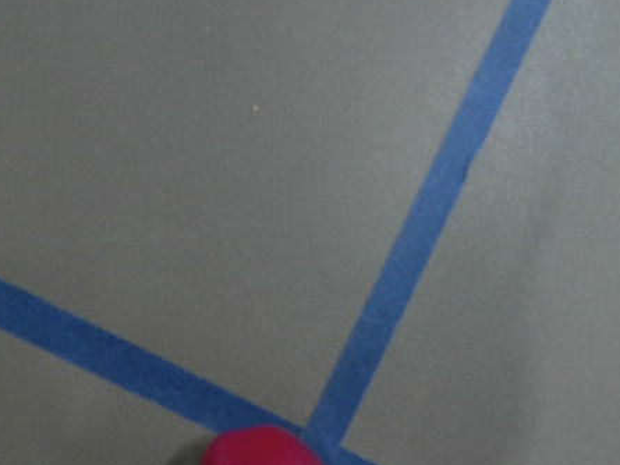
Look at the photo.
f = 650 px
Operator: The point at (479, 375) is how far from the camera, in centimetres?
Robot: 17
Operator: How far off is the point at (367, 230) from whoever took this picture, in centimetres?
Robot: 16
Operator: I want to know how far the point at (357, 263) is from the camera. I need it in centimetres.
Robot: 16
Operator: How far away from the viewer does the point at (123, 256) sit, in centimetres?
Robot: 15
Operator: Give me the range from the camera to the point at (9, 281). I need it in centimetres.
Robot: 15
